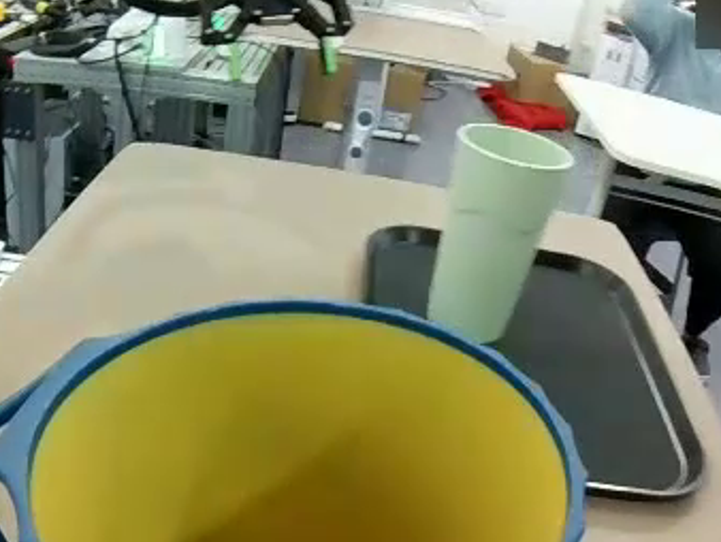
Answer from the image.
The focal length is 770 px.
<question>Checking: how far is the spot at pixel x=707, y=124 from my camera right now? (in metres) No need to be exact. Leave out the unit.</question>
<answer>1.6</answer>
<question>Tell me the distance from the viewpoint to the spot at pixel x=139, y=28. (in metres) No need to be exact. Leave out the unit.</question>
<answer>1.7</answer>
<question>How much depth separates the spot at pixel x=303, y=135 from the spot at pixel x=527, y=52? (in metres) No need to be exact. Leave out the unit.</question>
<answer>1.2</answer>
